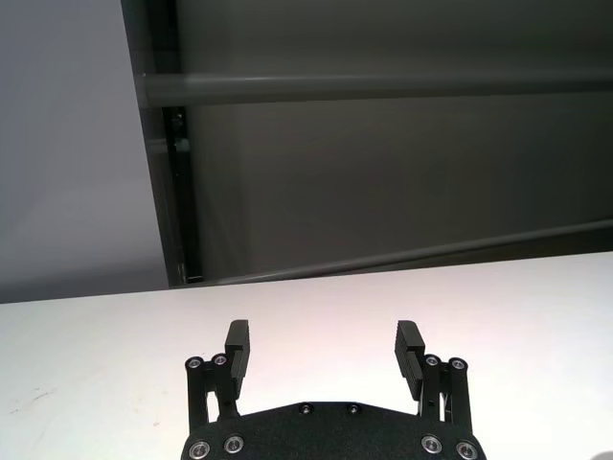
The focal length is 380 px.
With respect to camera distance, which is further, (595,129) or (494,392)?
(595,129)

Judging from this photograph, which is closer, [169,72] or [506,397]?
[506,397]

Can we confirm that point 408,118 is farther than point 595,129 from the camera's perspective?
No

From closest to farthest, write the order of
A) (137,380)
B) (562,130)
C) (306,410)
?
(306,410), (137,380), (562,130)

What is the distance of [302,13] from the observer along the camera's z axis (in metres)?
0.764

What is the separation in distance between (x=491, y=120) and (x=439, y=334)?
0.794 metres

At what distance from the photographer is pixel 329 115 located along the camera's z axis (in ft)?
2.744

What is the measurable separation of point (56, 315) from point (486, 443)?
1.334 feet

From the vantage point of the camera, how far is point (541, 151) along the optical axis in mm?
1026

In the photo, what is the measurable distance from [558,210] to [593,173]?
0.142 m

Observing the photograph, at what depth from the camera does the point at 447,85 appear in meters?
0.675

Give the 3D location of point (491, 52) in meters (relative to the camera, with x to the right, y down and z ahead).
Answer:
(0.455, -0.428, 0.899)

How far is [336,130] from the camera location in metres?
0.853

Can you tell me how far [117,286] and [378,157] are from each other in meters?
0.645

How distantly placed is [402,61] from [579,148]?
0.614 m

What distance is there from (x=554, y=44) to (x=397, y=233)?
0.611 m

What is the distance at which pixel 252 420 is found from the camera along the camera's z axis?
0.105 meters

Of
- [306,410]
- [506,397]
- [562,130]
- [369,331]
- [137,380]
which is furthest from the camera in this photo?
[562,130]

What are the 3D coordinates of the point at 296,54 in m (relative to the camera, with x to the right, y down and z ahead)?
(-0.015, -0.368, 0.786)

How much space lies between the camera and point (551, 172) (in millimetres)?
1059

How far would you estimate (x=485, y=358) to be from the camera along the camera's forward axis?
317mm

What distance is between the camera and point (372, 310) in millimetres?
389

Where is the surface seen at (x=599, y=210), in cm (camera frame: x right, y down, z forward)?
(92.0, -5.9, 115.6)
